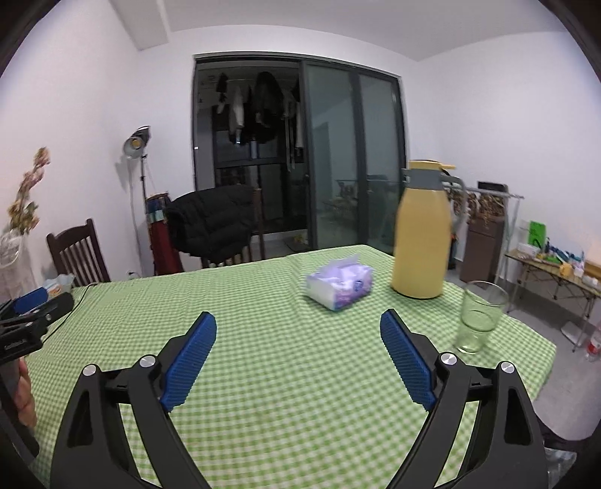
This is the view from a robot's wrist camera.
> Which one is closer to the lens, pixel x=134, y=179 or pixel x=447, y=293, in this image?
pixel x=447, y=293
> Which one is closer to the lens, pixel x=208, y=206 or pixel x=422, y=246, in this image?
pixel x=422, y=246
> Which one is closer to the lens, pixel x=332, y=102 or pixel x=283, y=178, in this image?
pixel x=332, y=102
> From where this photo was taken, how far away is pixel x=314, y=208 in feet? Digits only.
7
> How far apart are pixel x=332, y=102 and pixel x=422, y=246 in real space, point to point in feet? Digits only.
7
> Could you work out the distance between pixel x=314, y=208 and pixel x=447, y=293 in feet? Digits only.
6
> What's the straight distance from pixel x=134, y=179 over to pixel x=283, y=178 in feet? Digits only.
8
